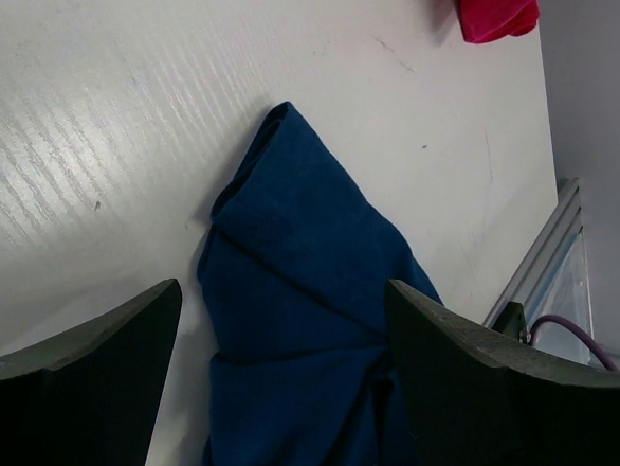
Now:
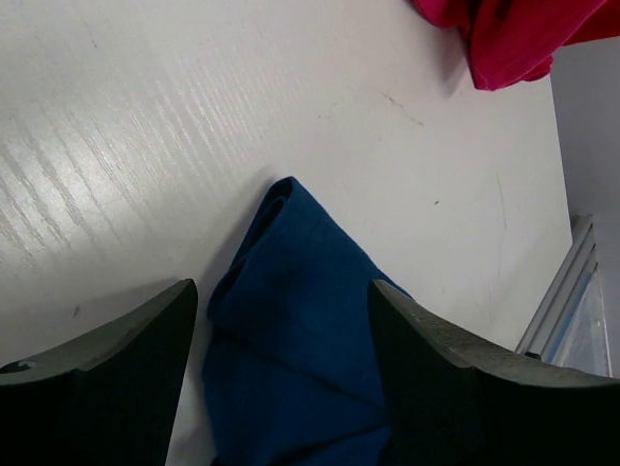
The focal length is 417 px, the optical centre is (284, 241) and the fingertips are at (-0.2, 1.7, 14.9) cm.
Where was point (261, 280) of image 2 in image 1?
[260, 192]
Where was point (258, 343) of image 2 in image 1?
[255, 249]
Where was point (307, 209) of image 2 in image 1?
[302, 132]
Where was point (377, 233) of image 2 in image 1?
[366, 168]
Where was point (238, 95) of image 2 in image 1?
[240, 24]
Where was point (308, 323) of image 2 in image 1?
[302, 238]
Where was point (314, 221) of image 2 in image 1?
[308, 145]
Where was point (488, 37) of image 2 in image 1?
out of view
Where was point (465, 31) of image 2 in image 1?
out of view
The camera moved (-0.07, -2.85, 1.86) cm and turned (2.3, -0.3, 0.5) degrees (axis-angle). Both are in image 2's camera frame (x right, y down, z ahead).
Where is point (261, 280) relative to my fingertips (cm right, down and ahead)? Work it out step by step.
Same point in image 1: (260, 192)
Lens distortion: small
Without the rotation = (260, 192) rotated by (-2.3, 0.3, -0.5) degrees = (262, 209)
Shift in y = 209 − 280 = -71 px
Pixels from centre = 209 − 241 = -32 px
Depth = (focal length × move down − pixels from centre × move ahead) ÷ shift = (417 × (-2.85) − (-32) × 1.86) ÷ (-71) = (-1188.45 − (-59.52)) ÷ (-71) = -1128.93 ÷ (-71) = 15.9 cm
Right of the camera = (x − centre x) × depth ÷ focal length = (261 − 284) × 15.9 ÷ 417 = -0.9 cm
Down from the camera = (y − centre y) × depth ÷ focal length = (280 − 241) × 15.9 ÷ 417 = 1.5 cm
From the fingertips = (right, down, depth) − fingertips = (-0.9, 1.5, 15.9) − (-0.2, 1.7, 14.9) = (-0.7, -0.2, 1.0) cm
Would the fingertips close on that exact spot? maybe
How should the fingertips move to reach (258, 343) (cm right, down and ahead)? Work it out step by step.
Same point in image 1: (255, 249)
Lens distortion: small
Without the rotation = (255, 249) rotated by (-2.3, 0.3, -0.5) degrees = (257, 266)
Shift in y = 266 − 343 = -77 px
Pixels from centre = 266 − 241 = 25 px
Depth = (focal length × move down − pixels from centre × move ahead) ÷ shift = (417 × (-2.85) − 25 × 1.86) ÷ (-77) = (-1188.45 − 46.5) ÷ (-77) = -1234.95 ÷ (-77) = 16.0 cm
Right of the camera = (x − centre x) × depth ÷ focal length = (258 − 284) × 16.0 ÷ 417 = -1.0 cm
Down from the camera = (y − centre y) × depth ÷ focal length = (343 − 241) × 16.0 ÷ 417 = 3.9 cm
From the fingertips = (right, down, depth) − fingertips = (-1.0, 3.9, 16.0) − (-0.2, 1.7, 14.9) = (-0.8, 2.2, 1.1) cm
Would the fingertips close on that exact spot? no
